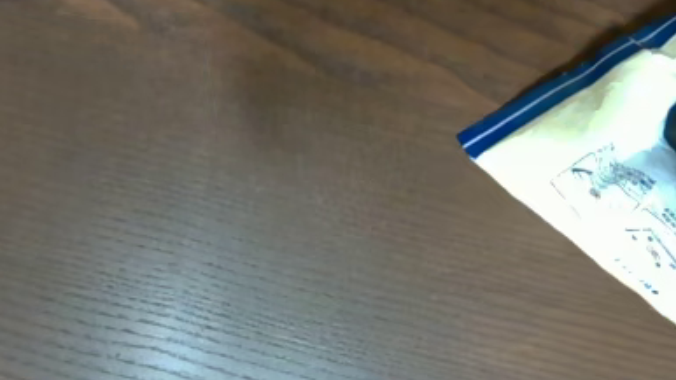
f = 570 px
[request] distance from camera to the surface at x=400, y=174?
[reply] 9.7 in
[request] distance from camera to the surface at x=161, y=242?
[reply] 9.5 in
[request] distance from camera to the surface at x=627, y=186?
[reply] 9.5 in
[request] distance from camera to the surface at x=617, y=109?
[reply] 9.1 in
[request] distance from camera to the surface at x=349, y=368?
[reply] 9.9 in
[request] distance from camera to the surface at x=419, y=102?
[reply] 9.6 in
